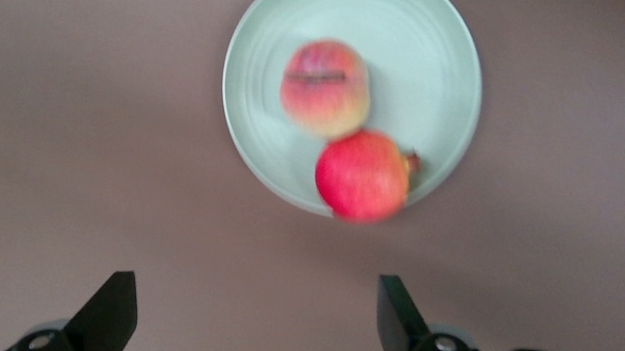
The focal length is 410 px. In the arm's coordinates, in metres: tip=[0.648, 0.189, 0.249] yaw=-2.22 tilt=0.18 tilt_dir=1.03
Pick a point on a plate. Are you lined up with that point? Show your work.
Plate: pixel (368, 3)
Spot straight below the gripper: (313, 172)
Offset right in the image: about 0.047 m
Offset up in the image: about 0.147 m
Image right, in the arm's axes = (cos(yaw), sin(yaw)) = (cos(-2.22), sin(-2.22)) = (-0.605, -0.797)
Image up, in the arm's axes = (-sin(yaw), cos(yaw)) = (0.797, -0.605)
Move = offset right * image right + offset up * image up = 0.047 * (-0.605, -0.797) + 0.147 * (0.797, -0.605) = (0.089, -0.126) m
New position = tip + move = (0.648, 0.189) + (0.089, -0.126) = (0.737, 0.063) m
Distance to move = sqrt(0.089^2 + (-0.126)^2) = 0.154 m
Lined up (within 0.02 m)? 0.154 >= 0.02, so no
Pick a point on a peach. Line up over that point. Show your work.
Peach: pixel (323, 88)
Spot straight below the gripper: (313, 172)
Offset right in the image: about 0.011 m
Offset up in the image: about 0.072 m
Image right, in the arm's axes = (cos(yaw), sin(yaw)) = (cos(-2.22), sin(-2.22)) = (-0.605, -0.797)
Image up, in the arm's axes = (-sin(yaw), cos(yaw)) = (0.797, -0.605)
Move = offset right * image right + offset up * image up = 0.011 * (-0.605, -0.797) + 0.072 * (0.797, -0.605) = (0.051, -0.052) m
New position = tip + move = (0.648, 0.189) + (0.051, -0.052) = (0.699, 0.137) m
Distance to move = sqrt(0.051^2 + (-0.052)^2) = 0.073 m
Lined up already (within 0.02 m)? 0.073 >= 0.02, so no
